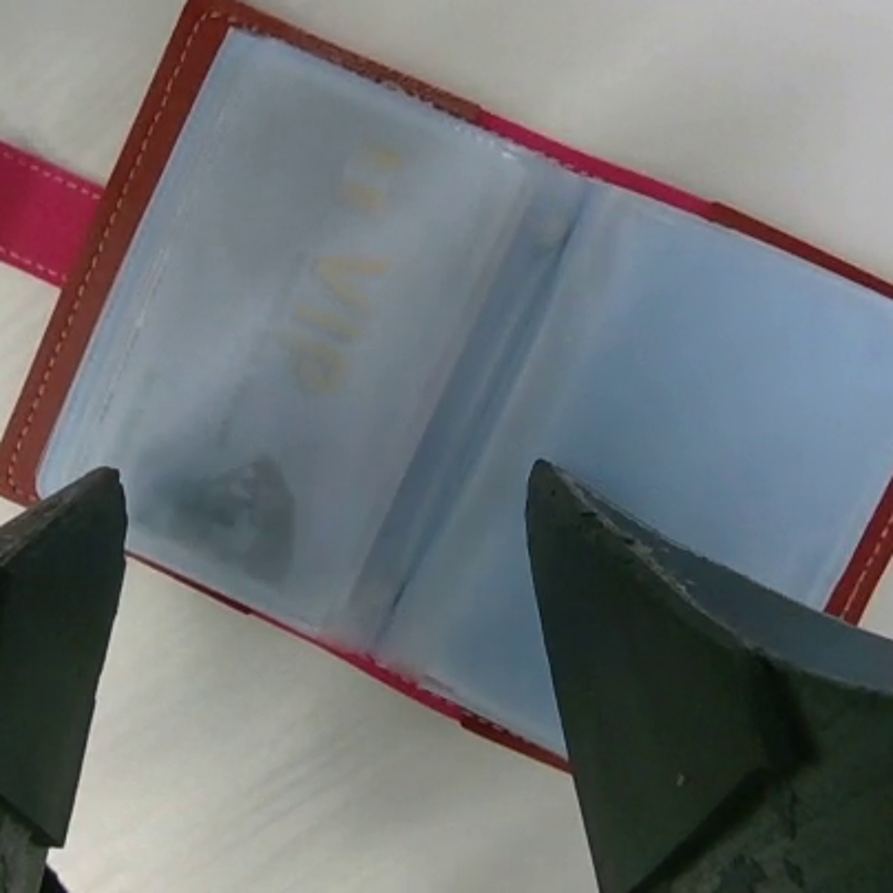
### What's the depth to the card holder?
6.1 in

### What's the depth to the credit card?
6.2 in

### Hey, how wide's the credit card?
2.4 in

